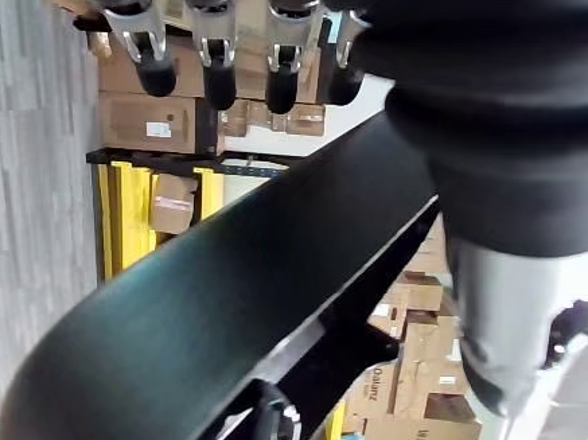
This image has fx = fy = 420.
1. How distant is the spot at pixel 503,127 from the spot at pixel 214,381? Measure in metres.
0.106 m
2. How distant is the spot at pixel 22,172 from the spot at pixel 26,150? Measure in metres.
0.075 m
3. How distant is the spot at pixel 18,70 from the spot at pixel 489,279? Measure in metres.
1.465 m
